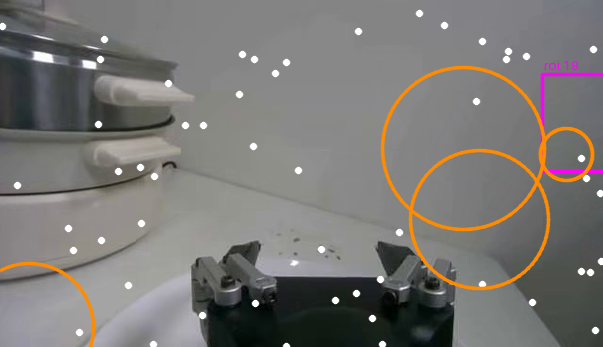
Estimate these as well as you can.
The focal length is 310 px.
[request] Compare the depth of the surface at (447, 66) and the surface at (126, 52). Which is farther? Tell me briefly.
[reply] The surface at (447, 66) is further away.
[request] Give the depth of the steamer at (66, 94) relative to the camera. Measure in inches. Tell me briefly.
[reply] Looks like 10.1 in.
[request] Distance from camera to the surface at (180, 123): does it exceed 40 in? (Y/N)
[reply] N.
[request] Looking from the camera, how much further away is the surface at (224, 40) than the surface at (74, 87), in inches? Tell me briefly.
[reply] Close to 13.3 in.
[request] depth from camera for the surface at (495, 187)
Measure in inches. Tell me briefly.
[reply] Close to 21.1 in.
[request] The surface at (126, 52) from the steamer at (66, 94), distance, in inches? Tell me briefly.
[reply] About 2.7 in.
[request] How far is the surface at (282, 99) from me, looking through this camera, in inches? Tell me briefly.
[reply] It's about 23.3 in away.
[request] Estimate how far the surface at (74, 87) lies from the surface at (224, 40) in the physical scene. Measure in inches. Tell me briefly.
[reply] Somewhere around 15.3 in.
